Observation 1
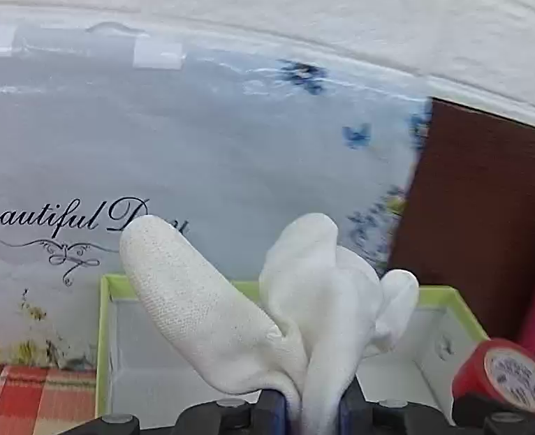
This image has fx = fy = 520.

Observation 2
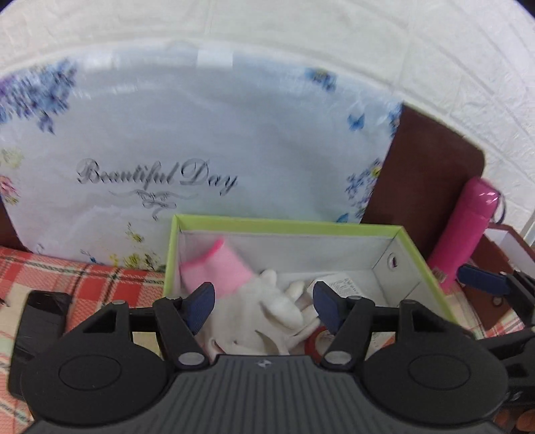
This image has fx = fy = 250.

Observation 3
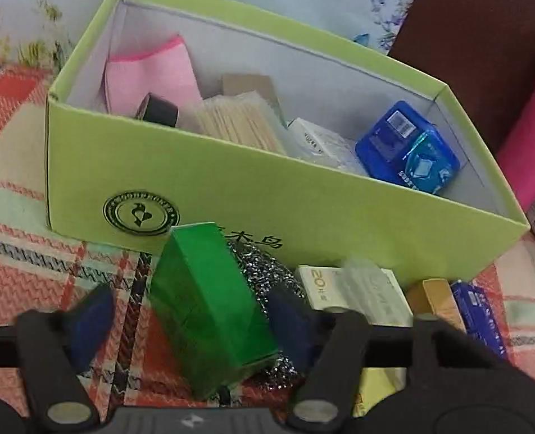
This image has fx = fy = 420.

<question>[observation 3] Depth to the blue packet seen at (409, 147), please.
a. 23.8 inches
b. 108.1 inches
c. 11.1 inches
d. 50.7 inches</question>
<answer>c.</answer>
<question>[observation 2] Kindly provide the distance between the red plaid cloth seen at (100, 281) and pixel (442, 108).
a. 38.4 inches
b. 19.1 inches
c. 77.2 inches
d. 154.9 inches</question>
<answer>b.</answer>
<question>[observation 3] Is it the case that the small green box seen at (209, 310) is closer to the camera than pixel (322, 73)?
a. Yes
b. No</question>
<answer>a.</answer>
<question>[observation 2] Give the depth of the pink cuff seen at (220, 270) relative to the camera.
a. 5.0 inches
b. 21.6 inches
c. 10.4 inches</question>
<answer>c.</answer>
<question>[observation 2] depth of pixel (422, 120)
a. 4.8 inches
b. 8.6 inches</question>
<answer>b.</answer>
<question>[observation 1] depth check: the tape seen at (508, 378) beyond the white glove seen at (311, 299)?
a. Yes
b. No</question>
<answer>a.</answer>
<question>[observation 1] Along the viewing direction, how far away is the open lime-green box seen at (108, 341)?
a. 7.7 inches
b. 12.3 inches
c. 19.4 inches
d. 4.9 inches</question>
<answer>b.</answer>
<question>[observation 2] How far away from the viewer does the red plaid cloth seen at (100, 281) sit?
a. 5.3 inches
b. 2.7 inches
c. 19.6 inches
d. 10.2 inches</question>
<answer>d.</answer>
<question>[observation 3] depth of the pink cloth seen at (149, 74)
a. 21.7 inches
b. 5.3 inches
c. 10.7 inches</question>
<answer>c.</answer>
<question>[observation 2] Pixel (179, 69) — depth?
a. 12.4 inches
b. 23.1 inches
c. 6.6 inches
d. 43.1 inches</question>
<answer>c.</answer>
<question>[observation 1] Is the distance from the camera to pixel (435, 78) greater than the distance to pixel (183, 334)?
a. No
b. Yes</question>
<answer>b.</answer>
